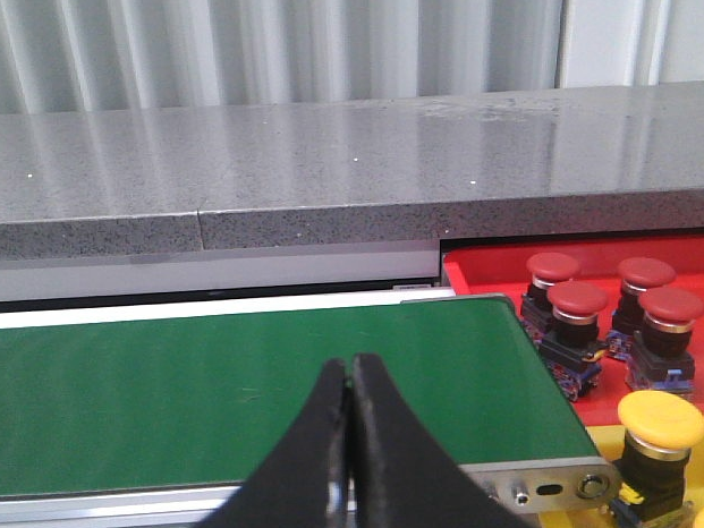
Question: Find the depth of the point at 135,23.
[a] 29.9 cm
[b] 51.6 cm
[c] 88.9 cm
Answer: c

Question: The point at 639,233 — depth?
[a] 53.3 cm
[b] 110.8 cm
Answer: a

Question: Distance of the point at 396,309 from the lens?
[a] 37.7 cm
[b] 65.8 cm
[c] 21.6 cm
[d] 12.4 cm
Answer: a

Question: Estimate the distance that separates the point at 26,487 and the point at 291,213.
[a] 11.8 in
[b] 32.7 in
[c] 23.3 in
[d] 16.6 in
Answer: a

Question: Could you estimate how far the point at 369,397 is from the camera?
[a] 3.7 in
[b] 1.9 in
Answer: a

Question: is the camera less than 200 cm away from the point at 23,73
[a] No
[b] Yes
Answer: b

